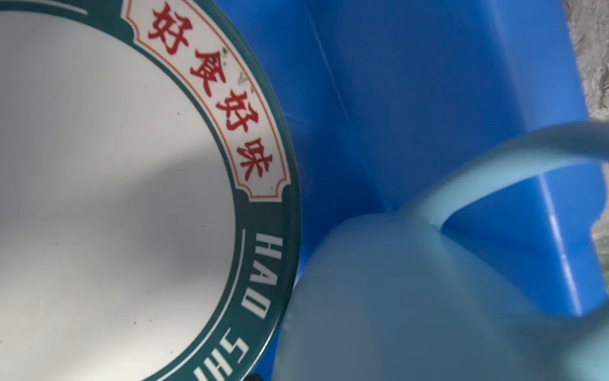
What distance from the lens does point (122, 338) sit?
0.387 feet

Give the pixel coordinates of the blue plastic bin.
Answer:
[405, 58]

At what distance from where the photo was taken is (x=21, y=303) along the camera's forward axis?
11.2cm

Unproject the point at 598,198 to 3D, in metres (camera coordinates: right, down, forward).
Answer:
(0.075, 0.002, 0.091)

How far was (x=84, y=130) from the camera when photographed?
10.8cm

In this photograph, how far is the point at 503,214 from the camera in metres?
0.102

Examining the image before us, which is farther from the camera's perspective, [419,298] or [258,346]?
[258,346]

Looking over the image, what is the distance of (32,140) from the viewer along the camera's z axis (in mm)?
106

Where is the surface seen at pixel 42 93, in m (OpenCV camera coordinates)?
(-0.086, -0.029, 0.104)

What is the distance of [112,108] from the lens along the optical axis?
10.8 centimetres

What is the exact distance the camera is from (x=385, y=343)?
0.206 ft

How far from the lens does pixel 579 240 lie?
9.2 cm

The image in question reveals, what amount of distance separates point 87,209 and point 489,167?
0.407 feet

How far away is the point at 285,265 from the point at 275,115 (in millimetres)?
49

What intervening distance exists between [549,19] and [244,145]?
86 mm

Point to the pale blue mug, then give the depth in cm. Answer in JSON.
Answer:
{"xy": [455, 340], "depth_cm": 5.9}

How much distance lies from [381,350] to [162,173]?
8.9cm

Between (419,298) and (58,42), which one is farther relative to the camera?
(58,42)
